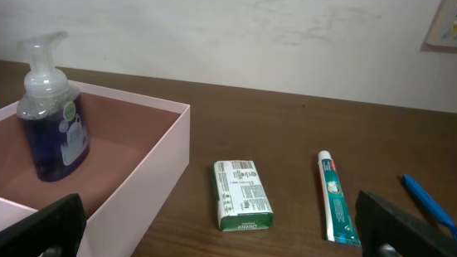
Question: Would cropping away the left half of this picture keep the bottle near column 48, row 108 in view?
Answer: No.

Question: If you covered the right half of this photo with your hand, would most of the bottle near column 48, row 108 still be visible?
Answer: Yes.

